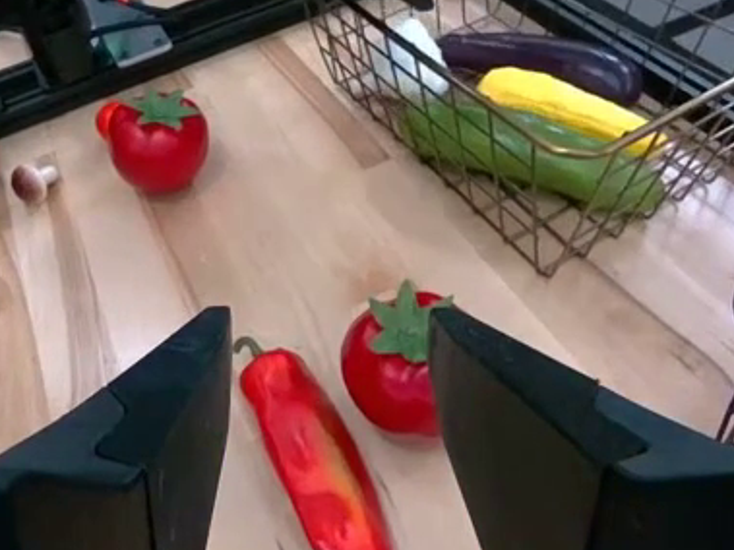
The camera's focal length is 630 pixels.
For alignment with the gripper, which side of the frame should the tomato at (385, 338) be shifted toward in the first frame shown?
left
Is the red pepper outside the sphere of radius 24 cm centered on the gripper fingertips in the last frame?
no
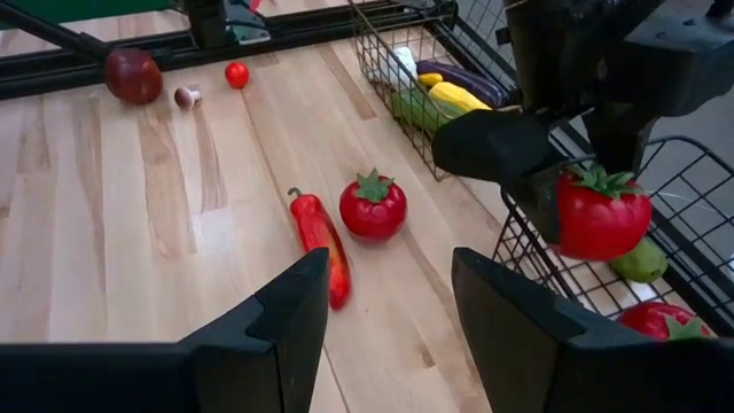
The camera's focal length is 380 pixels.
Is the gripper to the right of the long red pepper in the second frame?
yes
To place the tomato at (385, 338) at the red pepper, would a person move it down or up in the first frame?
down
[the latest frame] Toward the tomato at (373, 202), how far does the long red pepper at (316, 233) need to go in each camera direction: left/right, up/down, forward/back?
5.5 cm right, 3.0 cm up and 0.8 cm back
